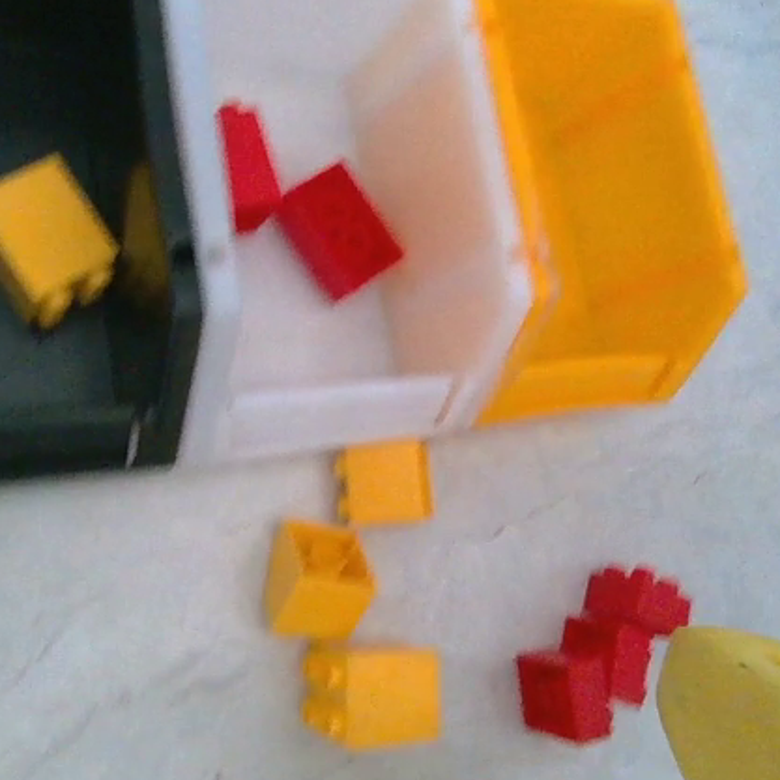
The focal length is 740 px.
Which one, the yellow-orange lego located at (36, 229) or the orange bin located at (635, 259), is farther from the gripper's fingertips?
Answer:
the orange bin
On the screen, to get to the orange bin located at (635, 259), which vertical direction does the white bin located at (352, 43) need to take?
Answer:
down
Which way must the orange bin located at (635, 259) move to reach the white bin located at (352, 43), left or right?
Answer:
left
